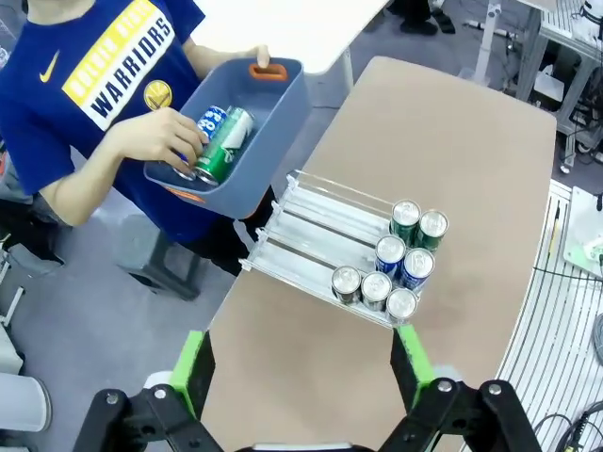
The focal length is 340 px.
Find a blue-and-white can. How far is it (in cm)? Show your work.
Location: (390, 249)
Endpoints: (375, 250), (401, 260)
Apparent size = sqrt((401 - 375)^2 + (260 - 250)^2) = 28 px
True size ≈ 4.9 cm
Depth = focal length * true size / apparent size = 340 * 4.9 / 28 = 59.5 cm
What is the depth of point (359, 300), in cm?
65.6
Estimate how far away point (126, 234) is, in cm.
146.7
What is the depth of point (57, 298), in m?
1.903
